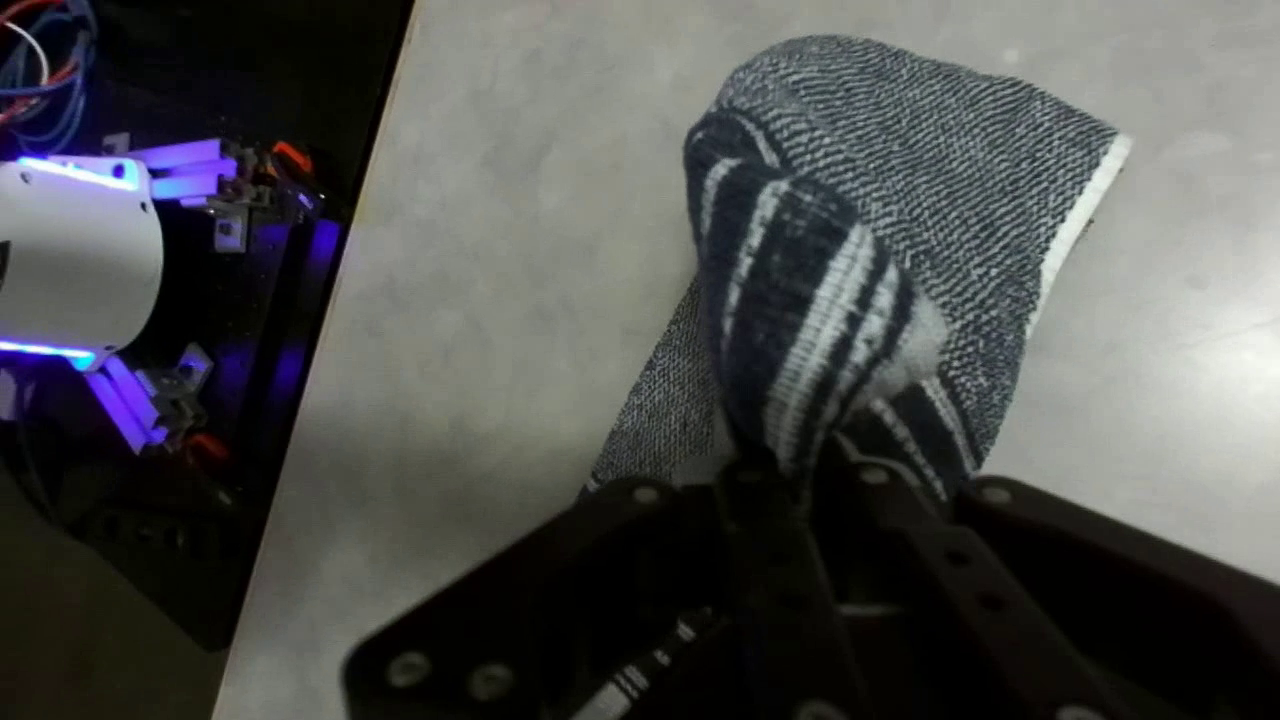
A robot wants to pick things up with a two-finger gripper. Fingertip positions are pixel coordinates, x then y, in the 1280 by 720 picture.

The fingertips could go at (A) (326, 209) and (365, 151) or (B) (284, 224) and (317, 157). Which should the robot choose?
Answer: B

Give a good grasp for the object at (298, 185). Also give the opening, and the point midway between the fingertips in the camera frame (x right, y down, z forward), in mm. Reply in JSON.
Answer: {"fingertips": [[286, 210], [310, 165]], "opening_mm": 41, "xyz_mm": [-258, -132, 554]}

